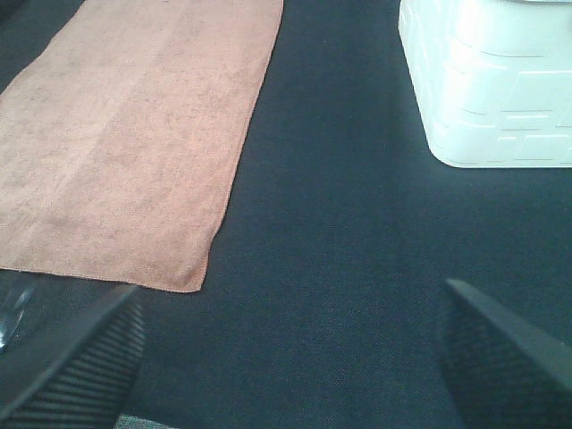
Prompt: Does the bin at [487, 80] sit on the left-hand side of the gripper in this picture? Reply YES or NO.
Response: NO

Prompt: Would the hand remain short of the bin at [487, 80] following a 6 inches forward move along its axis? Reply YES or NO.
Response: YES

Prompt: how about the bin at [487, 80], up or down from the gripper axis in the gripper cam?
Response: up

